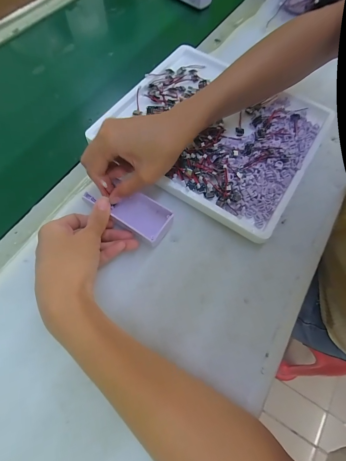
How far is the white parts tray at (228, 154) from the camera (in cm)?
35.6
